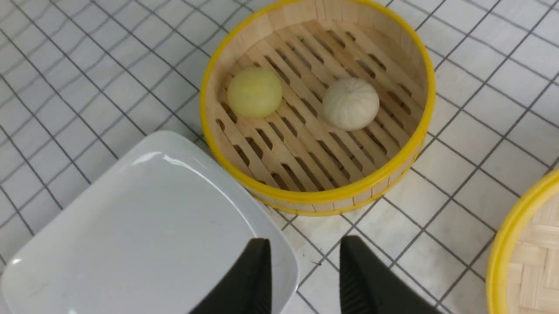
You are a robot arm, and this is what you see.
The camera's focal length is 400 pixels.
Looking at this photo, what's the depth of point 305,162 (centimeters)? Somewhere near 39cm.
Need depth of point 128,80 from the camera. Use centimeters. I'd estimate 50cm.
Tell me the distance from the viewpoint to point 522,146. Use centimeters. 38cm or so.
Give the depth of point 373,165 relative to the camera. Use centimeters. I'd estimate 37cm.
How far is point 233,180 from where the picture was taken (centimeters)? Around 40cm.
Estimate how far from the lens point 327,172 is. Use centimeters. I'd estimate 38cm.
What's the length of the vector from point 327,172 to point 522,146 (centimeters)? roughly 19cm
